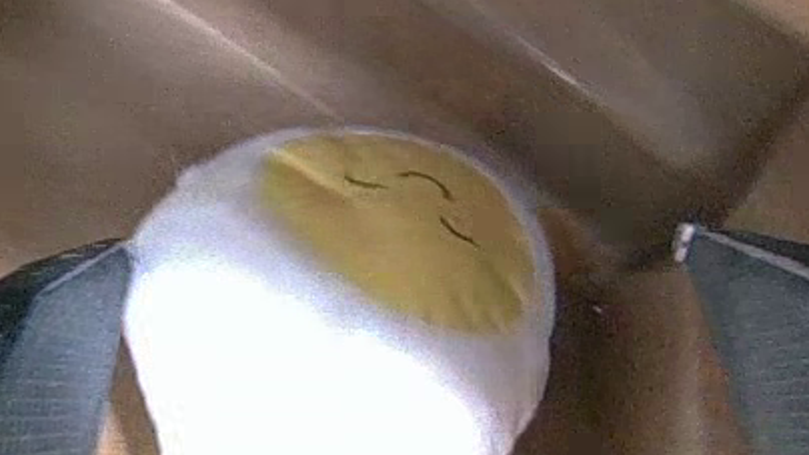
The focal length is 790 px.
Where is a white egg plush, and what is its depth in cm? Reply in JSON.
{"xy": [347, 339], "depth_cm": 9.6}
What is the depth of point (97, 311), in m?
0.091
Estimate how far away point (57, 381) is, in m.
0.082
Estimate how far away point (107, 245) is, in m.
0.098
